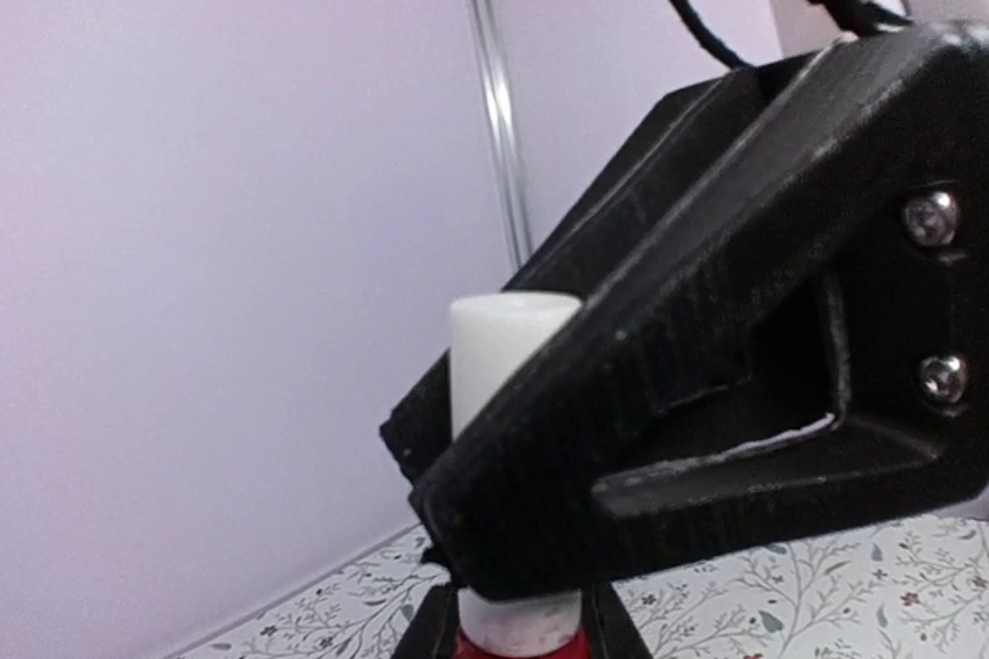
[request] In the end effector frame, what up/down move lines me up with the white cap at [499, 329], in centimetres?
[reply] up: 6.2
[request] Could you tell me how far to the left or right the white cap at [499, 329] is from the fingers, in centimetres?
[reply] left: 0.2
